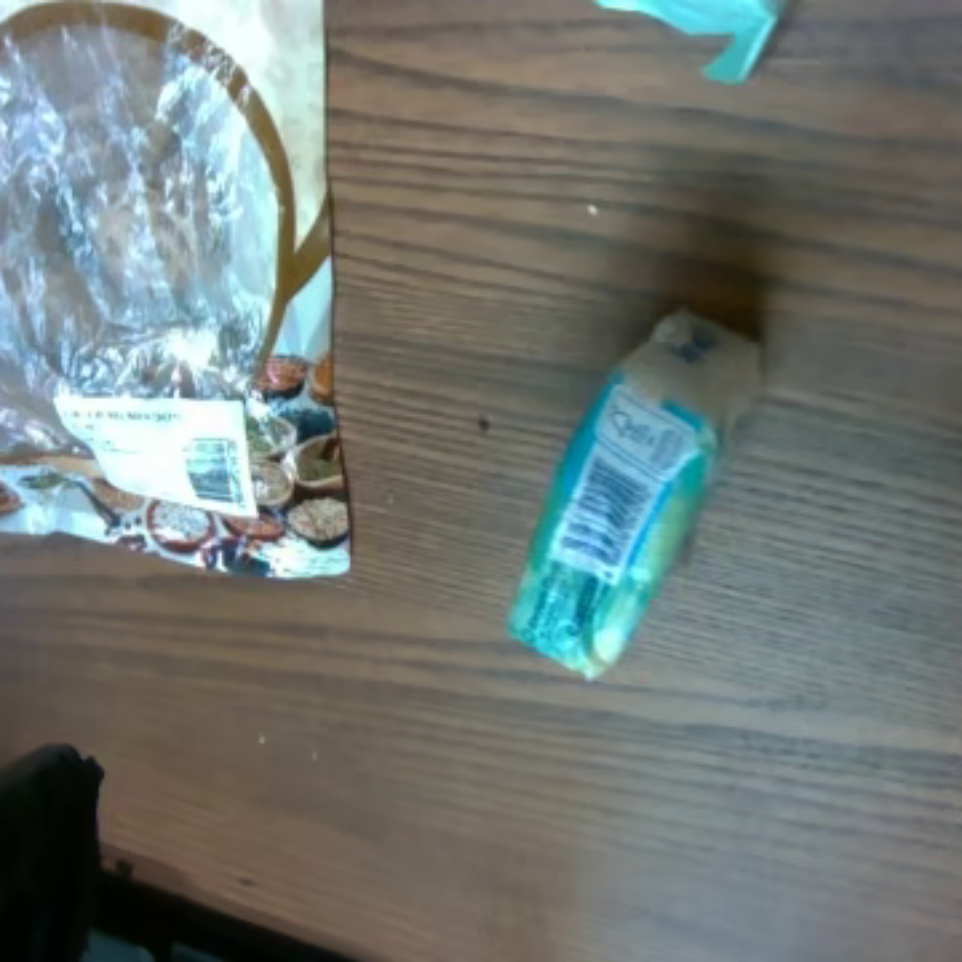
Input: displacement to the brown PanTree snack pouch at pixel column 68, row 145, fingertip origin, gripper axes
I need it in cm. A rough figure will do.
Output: Left: 12 cm, then up: 6 cm, then forward: 15 cm
